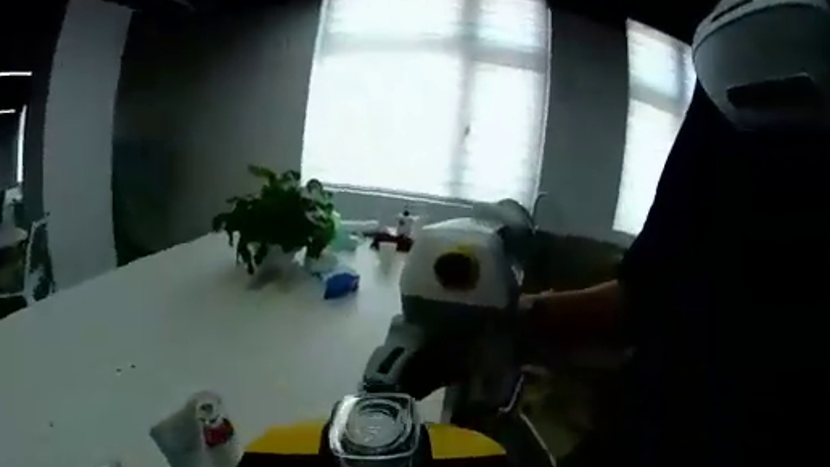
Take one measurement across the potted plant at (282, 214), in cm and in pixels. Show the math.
True size ≈ 32.8 cm
Opposite edges: (246, 269), (303, 185)
Size in the image = √((303 - 246)² + (269 - 185)²) = 102 px
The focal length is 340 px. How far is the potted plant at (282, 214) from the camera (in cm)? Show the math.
Distance from the camera = focal length · true size / size in the image = 340 · 32.8 / 102 = 109.3 cm
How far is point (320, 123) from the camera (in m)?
2.477
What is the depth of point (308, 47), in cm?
227.7
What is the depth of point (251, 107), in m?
2.496
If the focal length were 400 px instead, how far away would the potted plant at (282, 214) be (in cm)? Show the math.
Distance from the camera = focal length · true size / size in the image = 400 · 32.8 / 102 = 128.6 cm
